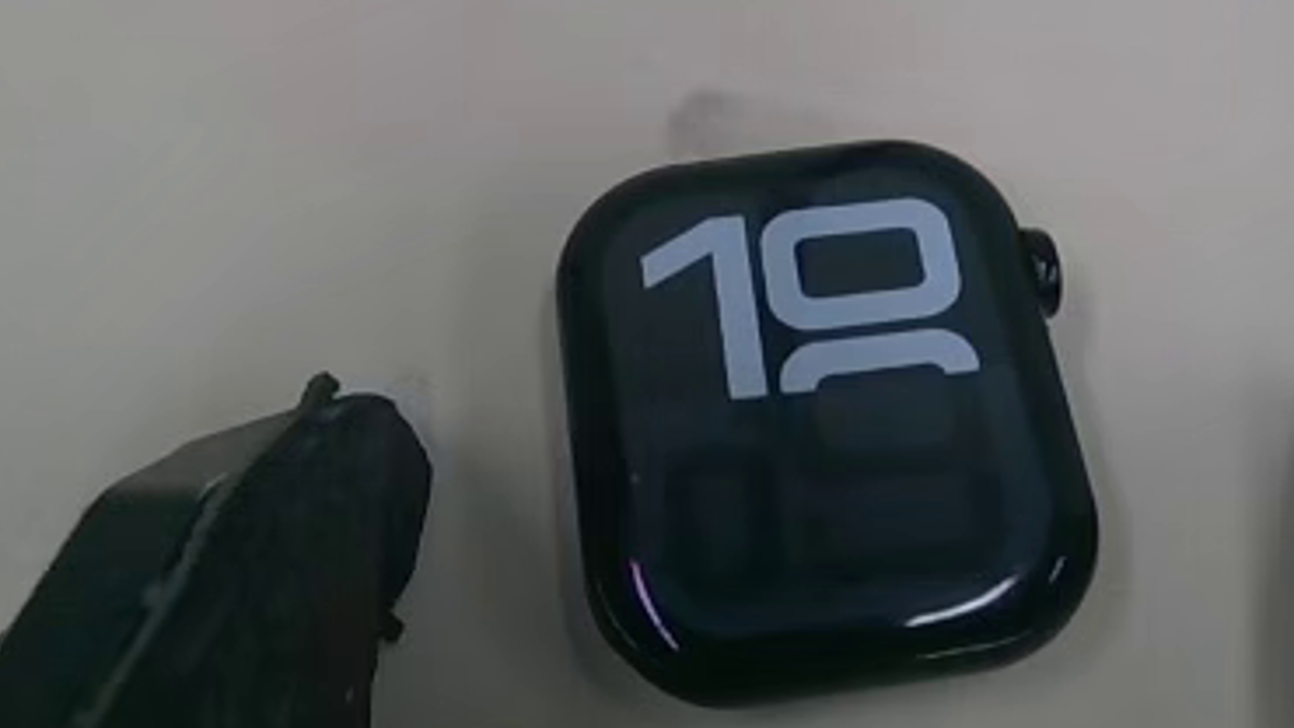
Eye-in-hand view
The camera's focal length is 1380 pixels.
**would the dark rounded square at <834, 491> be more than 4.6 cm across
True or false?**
false

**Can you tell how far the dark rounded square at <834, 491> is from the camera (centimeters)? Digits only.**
9.4

